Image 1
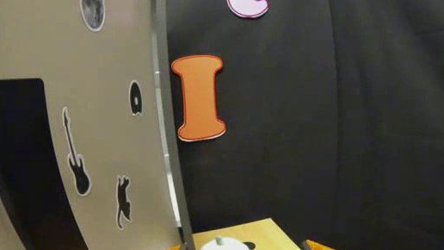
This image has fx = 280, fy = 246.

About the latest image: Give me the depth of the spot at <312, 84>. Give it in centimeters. 40.8
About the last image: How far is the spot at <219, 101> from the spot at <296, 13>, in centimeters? 19.6
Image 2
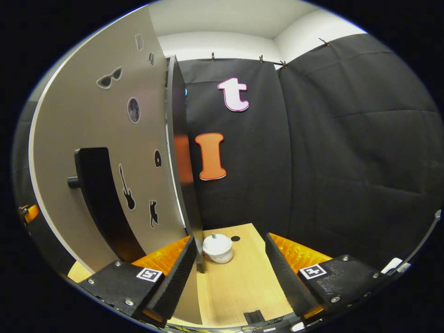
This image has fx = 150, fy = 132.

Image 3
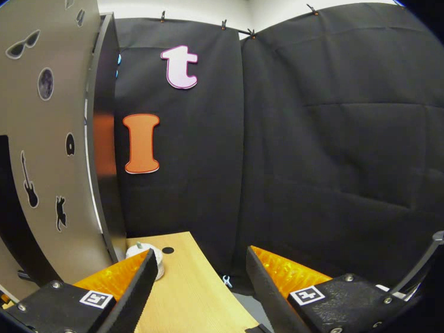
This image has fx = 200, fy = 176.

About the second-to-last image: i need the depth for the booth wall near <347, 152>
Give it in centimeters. 22.7
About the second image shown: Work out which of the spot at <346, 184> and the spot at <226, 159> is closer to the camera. spot at <346, 184>
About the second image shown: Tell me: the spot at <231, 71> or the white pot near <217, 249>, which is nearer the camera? white pot near <217, 249>
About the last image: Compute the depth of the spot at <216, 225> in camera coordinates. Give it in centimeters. 45.1
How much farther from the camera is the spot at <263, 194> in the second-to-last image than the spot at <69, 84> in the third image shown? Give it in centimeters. 30.9
